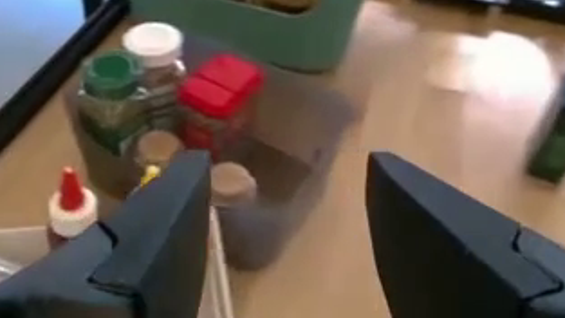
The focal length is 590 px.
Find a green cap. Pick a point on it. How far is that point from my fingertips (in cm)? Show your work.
Where the fingertips would meet: pixel (287, 176), depth ~ 11.0 cm
Green cap: pixel (112, 67), depth ~ 42.6 cm
Ahead = object depth - fingertip depth = 42.6 - 11.0 = 31.6 cm
Right of the fingertips ~ -9.7 cm
Down from the fingertips ~ -2.4 cm
Straight-line distance = sqrt(ahead**2 + right**2 + down**2) = sqrt(31.6**2 + (-9.7)**2 + (-2.4)**2) = 33.1 cm
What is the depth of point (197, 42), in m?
0.534
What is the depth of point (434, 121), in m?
0.569
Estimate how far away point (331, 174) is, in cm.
50.7
